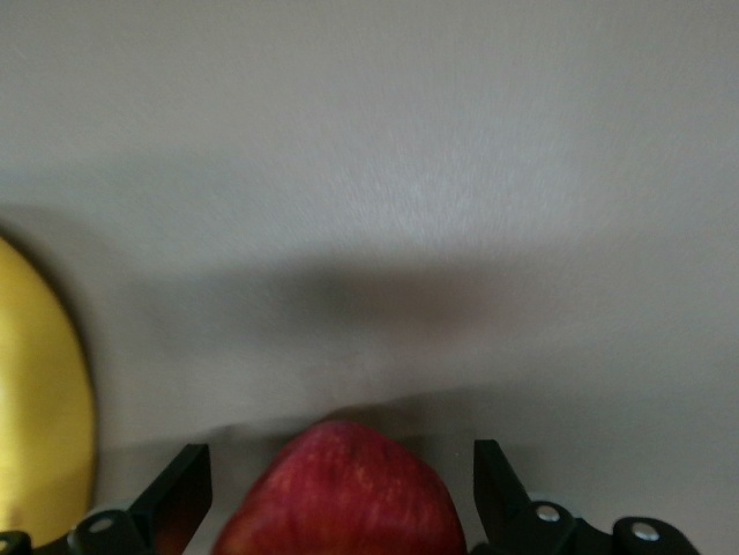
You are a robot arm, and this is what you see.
Q: In pixel coordinates, is x of the apple at (344, 491) minus x of the long yellow banana at (47, 409) positive or negative?
A: positive
Q: Which side of the frame, left or right, would you cut away to lose the apple at (344, 491) while keeping the long yellow banana at (47, 409)?
A: right
